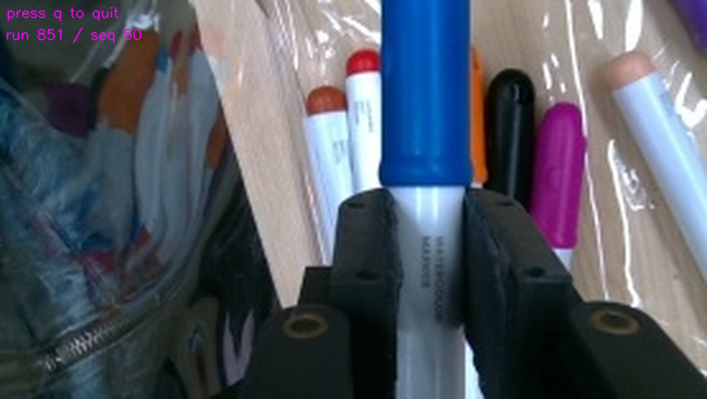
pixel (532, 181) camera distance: 0.180 m.
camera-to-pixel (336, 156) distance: 0.191 m.
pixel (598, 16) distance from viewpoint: 0.183 m.
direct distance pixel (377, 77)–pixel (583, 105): 0.072 m.
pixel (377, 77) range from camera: 0.189 m.
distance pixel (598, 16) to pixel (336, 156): 0.101 m.
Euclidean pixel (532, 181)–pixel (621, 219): 0.037 m.
